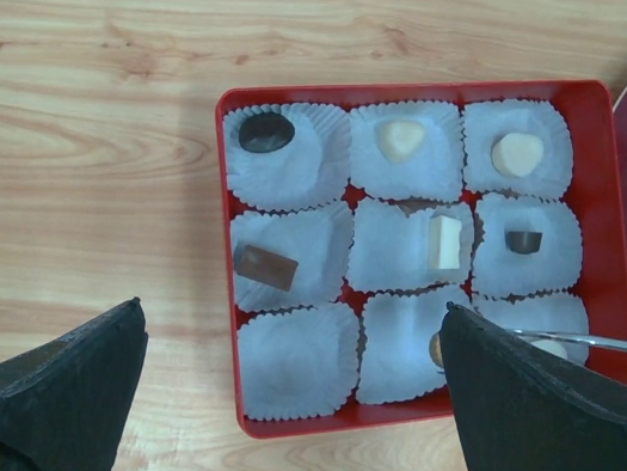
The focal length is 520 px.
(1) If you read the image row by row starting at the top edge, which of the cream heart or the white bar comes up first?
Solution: the cream heart
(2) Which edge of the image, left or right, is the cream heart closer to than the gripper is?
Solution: right
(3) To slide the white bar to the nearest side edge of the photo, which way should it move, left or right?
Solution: right
